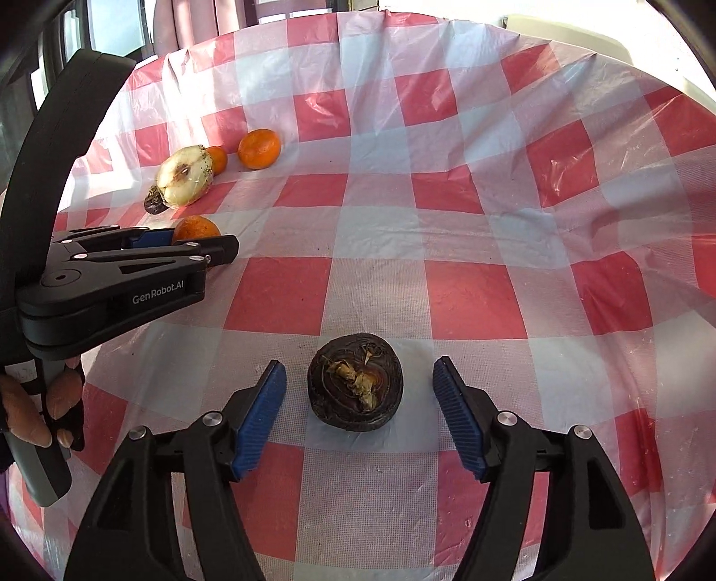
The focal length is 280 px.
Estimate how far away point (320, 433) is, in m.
0.110
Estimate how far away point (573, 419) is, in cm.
10.2
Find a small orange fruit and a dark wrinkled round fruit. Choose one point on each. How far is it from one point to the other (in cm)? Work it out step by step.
Small orange fruit: pixel (259, 148), depth ≈ 23.1 cm
Dark wrinkled round fruit: pixel (354, 374), depth ≈ 9.9 cm
Difference in the image plane ≈ 20.0 cm
Depth difference = 23.1 − 9.9 = 13.2 cm
Distance = √(difference in the image plane² + depth difference²) = √(20.0² + 13.2²) = 24.0 cm
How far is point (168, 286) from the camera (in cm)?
8.6
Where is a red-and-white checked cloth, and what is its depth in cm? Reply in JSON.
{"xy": [498, 200], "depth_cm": 19.9}
